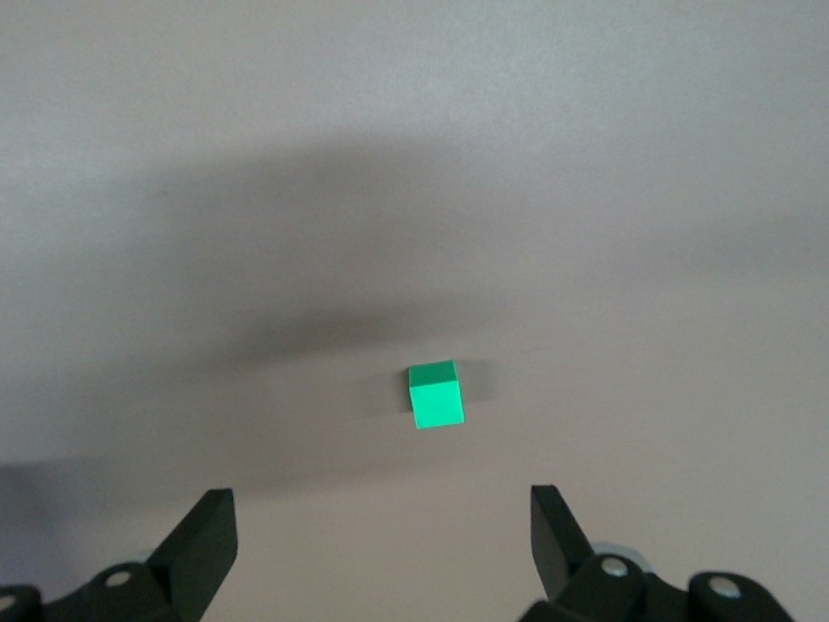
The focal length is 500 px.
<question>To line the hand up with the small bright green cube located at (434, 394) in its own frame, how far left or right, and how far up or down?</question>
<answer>Right by 2.5 cm and down by 2.2 cm</answer>
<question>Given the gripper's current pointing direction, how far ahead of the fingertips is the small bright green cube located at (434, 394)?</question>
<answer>19.6 cm</answer>
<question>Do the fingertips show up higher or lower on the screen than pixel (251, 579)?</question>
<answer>Higher</answer>
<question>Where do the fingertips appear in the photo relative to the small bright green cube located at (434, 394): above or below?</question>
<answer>Below</answer>
